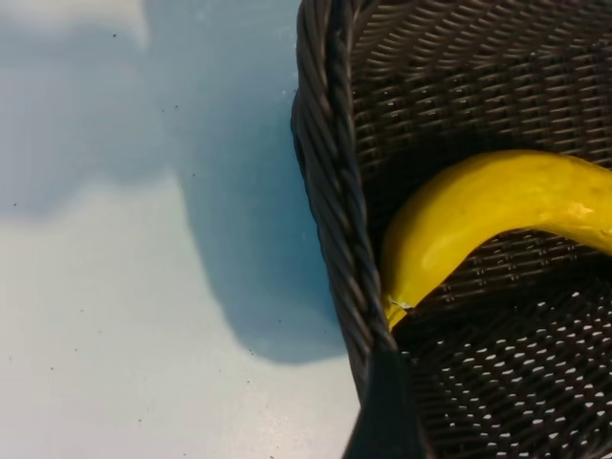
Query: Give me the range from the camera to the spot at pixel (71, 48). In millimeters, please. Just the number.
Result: 193
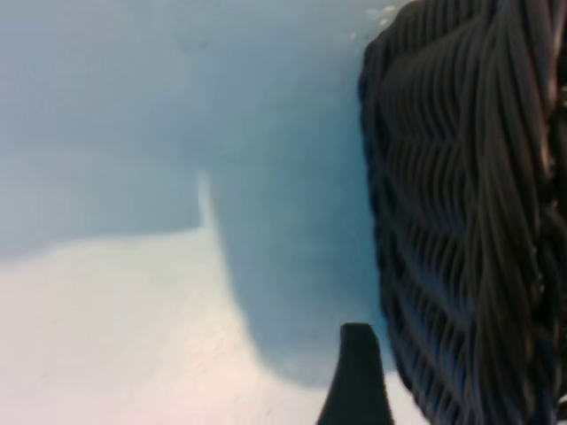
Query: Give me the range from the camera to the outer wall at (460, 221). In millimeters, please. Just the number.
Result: 103
